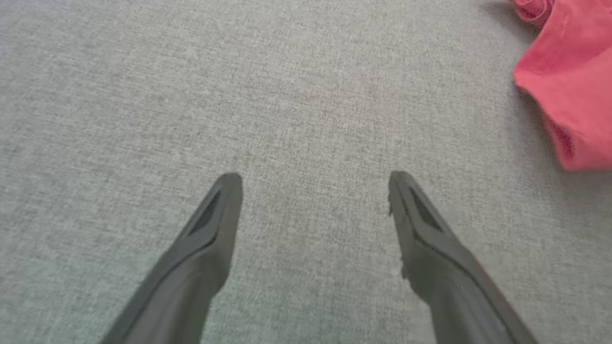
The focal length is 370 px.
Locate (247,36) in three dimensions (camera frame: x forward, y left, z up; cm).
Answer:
(18.0, 2.9, 6.7)

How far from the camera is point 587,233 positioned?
148 mm

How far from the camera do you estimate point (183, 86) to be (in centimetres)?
15.4

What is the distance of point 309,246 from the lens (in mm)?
127

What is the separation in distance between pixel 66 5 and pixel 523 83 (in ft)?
0.751

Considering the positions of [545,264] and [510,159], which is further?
[510,159]

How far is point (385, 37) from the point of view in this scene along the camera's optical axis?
7.88 inches

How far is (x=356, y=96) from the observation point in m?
0.168

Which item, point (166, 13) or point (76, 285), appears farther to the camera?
point (166, 13)

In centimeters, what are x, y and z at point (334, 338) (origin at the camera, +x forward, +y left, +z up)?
(11.4, -0.9, -5.1)

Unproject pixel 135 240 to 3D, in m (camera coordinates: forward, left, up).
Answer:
(0.118, 0.054, -0.021)

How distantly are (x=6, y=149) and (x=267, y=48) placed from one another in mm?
112

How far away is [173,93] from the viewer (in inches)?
5.93

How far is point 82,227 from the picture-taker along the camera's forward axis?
0.118 meters

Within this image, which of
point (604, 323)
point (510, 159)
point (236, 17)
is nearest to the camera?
point (604, 323)

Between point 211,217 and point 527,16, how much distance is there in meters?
0.249

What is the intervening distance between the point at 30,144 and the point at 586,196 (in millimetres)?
223

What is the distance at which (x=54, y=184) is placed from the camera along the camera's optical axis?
0.123 metres

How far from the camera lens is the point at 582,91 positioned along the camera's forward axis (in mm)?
182

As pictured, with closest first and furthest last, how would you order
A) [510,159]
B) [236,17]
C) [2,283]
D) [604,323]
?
[2,283], [604,323], [510,159], [236,17]

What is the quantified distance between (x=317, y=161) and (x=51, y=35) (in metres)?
0.130

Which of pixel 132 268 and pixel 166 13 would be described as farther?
pixel 166 13

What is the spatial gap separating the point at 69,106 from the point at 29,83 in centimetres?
2.1
